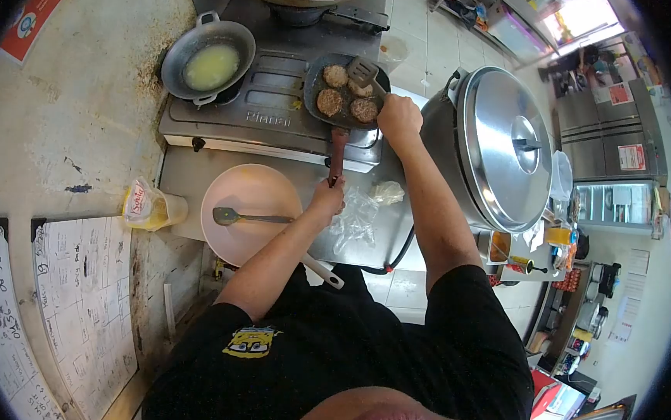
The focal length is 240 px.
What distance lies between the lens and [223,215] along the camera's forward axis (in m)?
0.671

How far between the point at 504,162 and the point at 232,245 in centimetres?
81.1

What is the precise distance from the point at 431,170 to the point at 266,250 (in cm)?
35.3

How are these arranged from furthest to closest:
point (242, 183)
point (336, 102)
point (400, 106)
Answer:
point (242, 183)
point (336, 102)
point (400, 106)

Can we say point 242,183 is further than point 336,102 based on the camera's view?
Yes

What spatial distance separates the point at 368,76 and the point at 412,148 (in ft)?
1.044

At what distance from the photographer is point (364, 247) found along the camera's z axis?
802 mm

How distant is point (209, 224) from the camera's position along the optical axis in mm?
673

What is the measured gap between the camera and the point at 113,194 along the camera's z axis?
42.5 cm

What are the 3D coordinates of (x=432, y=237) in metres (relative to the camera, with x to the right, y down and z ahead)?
(0.171, 0.046, 0.394)

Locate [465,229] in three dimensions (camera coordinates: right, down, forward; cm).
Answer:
(22.9, 3.2, 37.5)

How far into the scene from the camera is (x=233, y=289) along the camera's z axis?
407 millimetres

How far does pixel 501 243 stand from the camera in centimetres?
89.6

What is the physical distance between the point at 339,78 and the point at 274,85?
0.194 m

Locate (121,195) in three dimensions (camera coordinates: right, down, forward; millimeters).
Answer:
(-588, -44, 462)

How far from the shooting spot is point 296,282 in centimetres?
56.3

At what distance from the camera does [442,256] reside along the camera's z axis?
1.257 ft

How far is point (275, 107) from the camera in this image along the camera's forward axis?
627 millimetres

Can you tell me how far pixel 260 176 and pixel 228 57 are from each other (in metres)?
0.398

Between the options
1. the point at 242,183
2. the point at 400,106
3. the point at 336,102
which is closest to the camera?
the point at 400,106

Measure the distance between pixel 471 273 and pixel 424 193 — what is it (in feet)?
0.520

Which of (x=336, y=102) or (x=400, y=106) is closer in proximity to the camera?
(x=400, y=106)
